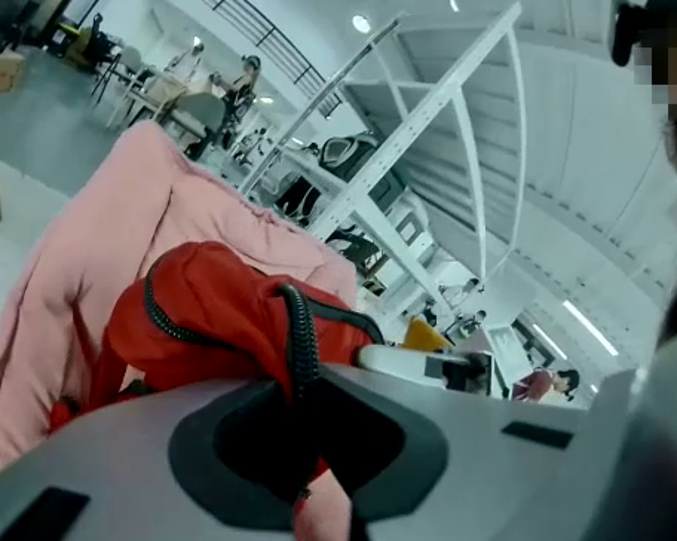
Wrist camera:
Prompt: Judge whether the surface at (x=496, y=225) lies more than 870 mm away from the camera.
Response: yes

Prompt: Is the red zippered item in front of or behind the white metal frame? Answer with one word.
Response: front

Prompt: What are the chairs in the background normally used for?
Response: sitting on

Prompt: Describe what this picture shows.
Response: A tilted view of a large bright indoor space shows a red zippered bag up close beside pink fabric, with a white metal frame, furniture and several people further back.

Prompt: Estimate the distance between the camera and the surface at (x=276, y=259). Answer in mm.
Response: 437

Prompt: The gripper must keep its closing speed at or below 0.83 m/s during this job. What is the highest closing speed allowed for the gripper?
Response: The highest closing speed allowed is 0.83 m/s.

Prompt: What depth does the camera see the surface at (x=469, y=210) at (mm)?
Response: 1013

